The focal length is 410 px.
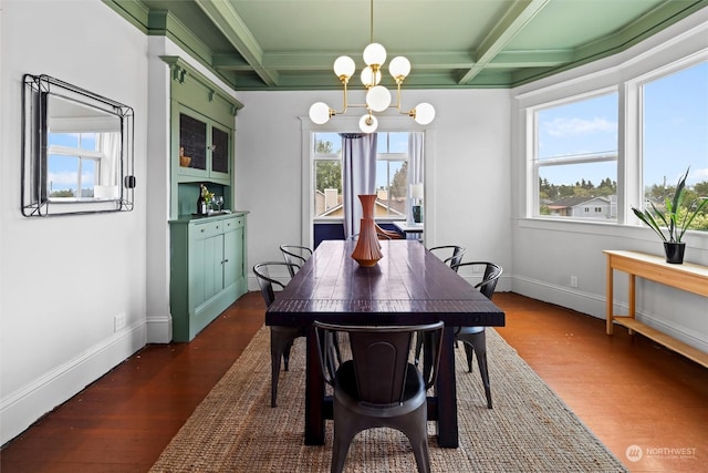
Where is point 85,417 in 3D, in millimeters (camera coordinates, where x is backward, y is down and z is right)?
(-2258, 985, -1465)

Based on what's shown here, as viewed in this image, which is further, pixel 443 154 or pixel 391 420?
pixel 443 154

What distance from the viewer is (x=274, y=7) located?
3.31m

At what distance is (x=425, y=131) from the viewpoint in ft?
16.9

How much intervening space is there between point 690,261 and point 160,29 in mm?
4497

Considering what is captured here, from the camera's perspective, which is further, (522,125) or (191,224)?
(522,125)

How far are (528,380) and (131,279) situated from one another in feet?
9.62

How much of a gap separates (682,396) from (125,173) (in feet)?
12.9

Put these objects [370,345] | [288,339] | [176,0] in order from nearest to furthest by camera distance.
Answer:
[370,345], [288,339], [176,0]

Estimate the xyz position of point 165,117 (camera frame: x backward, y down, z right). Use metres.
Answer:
(-3.36, -0.96, -1.53)

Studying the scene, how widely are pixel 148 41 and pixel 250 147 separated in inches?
77.3

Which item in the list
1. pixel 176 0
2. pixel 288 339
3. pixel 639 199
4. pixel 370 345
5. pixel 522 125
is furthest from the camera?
pixel 522 125

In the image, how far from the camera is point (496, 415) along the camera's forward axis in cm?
224

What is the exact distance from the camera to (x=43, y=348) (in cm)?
227

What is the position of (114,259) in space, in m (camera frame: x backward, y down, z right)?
(-2.94, 0.16, -1.70)

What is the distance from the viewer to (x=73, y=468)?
71.9 inches

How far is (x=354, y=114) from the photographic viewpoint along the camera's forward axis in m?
5.12

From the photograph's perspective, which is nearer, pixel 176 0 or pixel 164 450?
pixel 164 450

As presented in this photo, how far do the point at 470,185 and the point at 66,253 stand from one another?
425cm

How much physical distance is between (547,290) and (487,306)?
3.49m

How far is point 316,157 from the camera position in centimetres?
756

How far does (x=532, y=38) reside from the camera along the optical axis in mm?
4055

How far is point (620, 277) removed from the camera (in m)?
3.92
